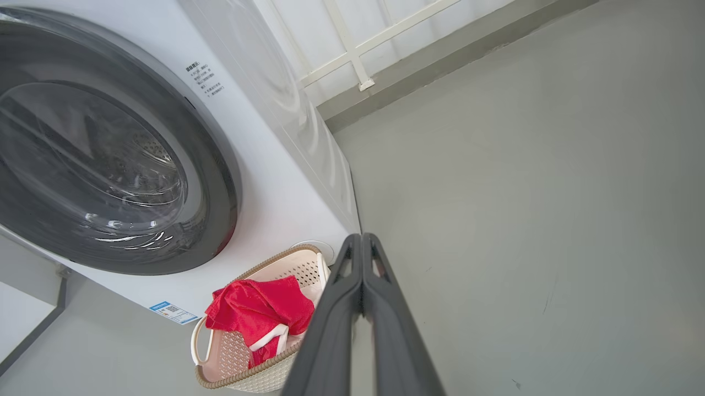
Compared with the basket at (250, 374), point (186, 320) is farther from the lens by 37.3 cm.
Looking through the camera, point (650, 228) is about 45.5 cm away.
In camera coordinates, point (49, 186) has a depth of 52.2 cm.
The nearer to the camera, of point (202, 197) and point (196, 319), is point (202, 197).
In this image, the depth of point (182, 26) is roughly 36.0 cm.
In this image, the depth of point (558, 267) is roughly 48.8 cm.
